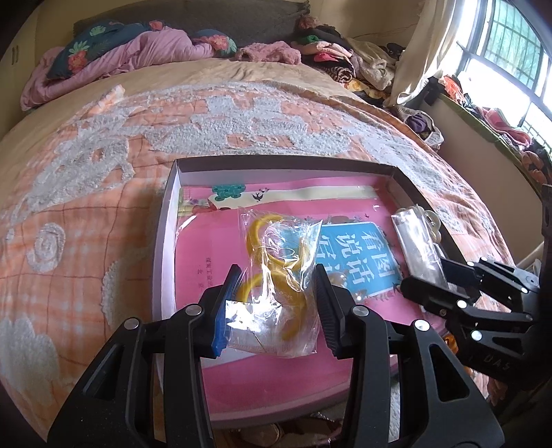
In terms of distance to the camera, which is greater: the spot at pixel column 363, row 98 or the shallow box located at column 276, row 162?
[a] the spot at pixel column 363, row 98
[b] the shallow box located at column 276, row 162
a
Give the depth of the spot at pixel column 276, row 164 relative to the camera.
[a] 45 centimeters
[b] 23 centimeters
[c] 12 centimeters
b
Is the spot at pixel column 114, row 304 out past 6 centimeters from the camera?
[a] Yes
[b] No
a
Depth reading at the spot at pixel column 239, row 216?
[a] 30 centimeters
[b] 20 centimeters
b
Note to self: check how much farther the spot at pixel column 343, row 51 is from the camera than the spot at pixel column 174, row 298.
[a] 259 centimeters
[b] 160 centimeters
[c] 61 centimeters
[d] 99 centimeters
d
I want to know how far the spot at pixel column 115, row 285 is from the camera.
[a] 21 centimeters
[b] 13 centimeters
b
